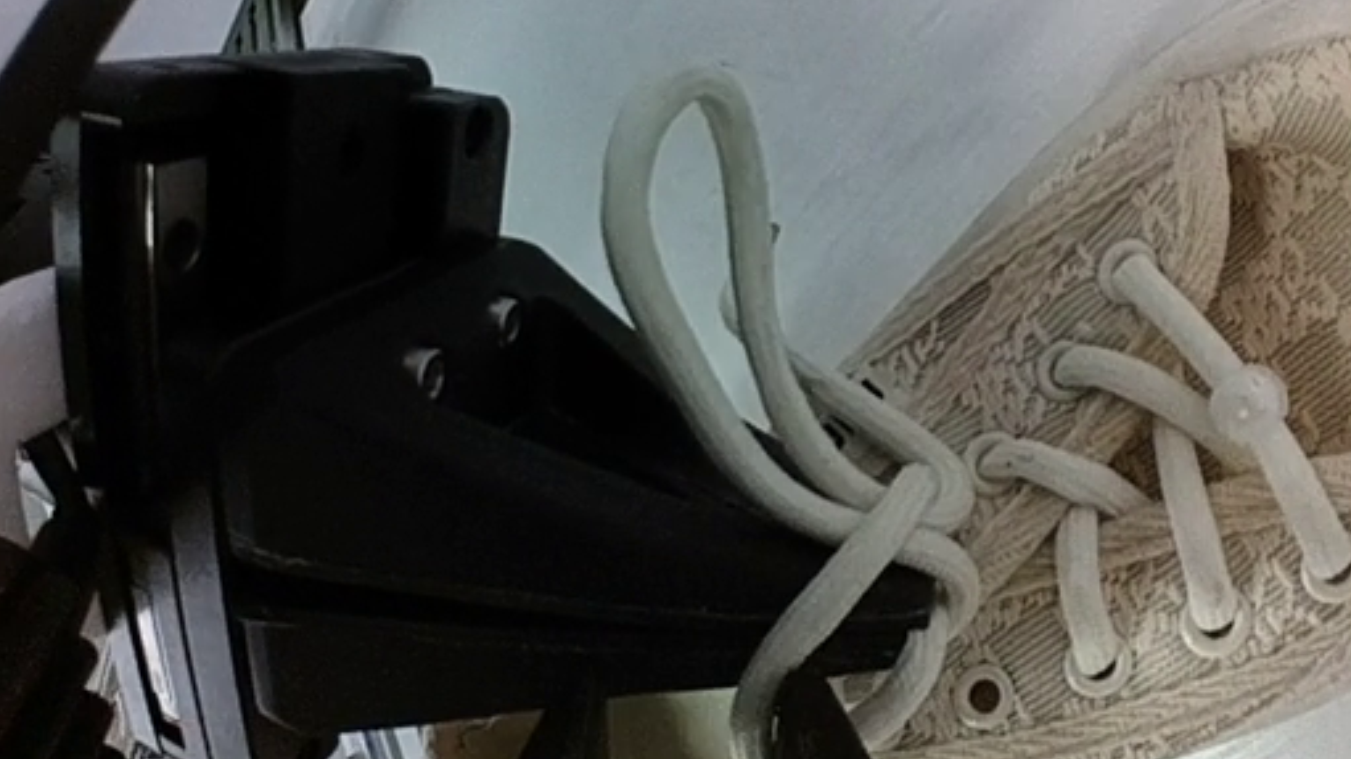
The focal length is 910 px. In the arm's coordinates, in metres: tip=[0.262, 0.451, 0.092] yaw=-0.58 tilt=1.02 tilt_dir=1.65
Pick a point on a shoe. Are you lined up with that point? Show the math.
Shoe: pixel (1233, 360)
Spot straight below the gripper: (715, 701)
Offset right in the picture: about 0.052 m
Offset up in the picture: about 0.036 m
Picture right, in the arm's axes = (cos(yaw), sin(yaw)) = (cos(-0.58), sin(-0.58)) = (0.836, -0.548)
Picture up, in the arm's axes = (-sin(yaw), cos(yaw)) = (0.548, 0.836)
Move = offset right * picture right + offset up * picture up = 0.052 * (0.836, -0.548) + 0.036 * (0.548, 0.836) = (0.063, 0.002) m
Target = tip + move = (0.262, 0.451) + (0.063, 0.002) = (0.325, 0.453) m
Length of the move = sqrt(0.063^2 + 0.002^2) = 0.063 m
Lined up (within 0.02 m)? 0.063 >= 0.02, so no
